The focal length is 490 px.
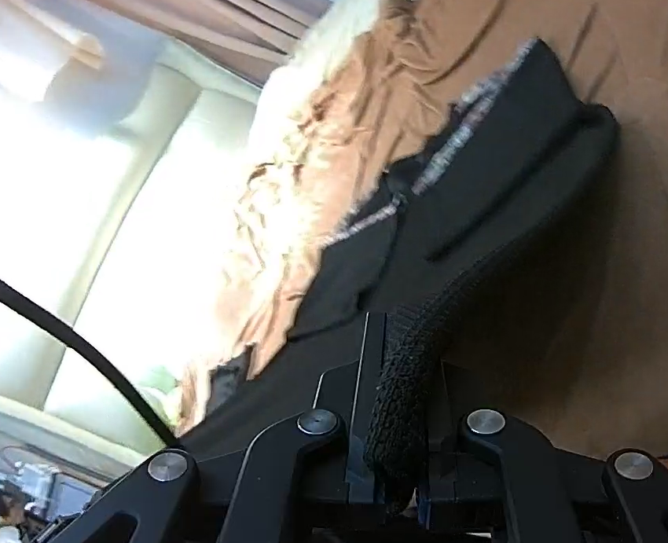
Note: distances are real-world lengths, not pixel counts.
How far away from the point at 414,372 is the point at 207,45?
2.12m

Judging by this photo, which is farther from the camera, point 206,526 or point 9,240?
point 9,240

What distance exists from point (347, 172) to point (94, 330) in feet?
3.75

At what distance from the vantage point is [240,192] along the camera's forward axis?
56.98 inches

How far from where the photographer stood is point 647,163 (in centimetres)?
25.8

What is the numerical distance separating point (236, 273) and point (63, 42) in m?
1.34

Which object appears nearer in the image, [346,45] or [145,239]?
[346,45]

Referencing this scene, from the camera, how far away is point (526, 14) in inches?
19.70

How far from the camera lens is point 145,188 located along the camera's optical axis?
5.800 feet

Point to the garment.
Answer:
(484, 177)

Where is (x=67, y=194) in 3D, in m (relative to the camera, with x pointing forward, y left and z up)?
(1.633, 1.011, 0.246)

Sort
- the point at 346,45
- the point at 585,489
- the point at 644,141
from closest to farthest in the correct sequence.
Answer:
the point at 585,489, the point at 644,141, the point at 346,45

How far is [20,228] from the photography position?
1.53m

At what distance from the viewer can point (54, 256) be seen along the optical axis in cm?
156.3

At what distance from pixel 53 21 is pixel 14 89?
1.210 feet

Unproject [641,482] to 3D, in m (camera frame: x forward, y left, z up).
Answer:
(0.062, -0.047, -0.036)

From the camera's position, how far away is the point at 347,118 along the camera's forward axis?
98.0 centimetres

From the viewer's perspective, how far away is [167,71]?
1.98 meters
